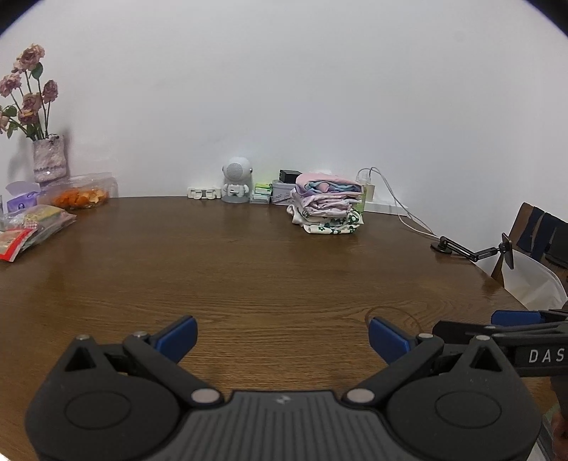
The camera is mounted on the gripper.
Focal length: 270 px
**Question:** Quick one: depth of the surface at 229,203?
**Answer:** 73.0 centimetres.

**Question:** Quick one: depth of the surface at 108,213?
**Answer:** 58.8 centimetres.

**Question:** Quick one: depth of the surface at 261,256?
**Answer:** 44.7 centimetres.

